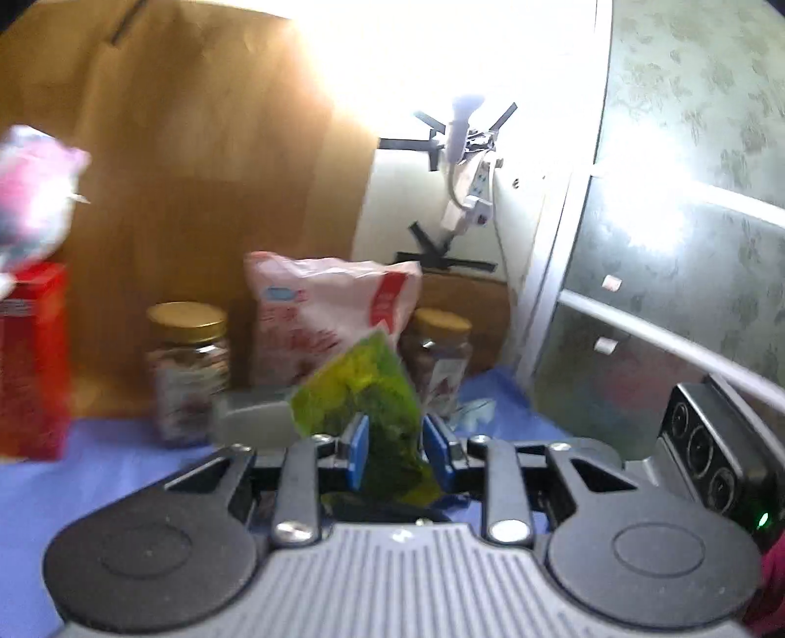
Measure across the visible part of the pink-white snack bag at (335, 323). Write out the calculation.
Real size ≈ 19.2 cm
Edges: (256, 318), (403, 328)
Size in the image = √((403 - 256)² + (328 - 318)²) = 147 px
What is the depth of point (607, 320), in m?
0.59
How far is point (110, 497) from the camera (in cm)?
23.4
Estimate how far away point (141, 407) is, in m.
0.37
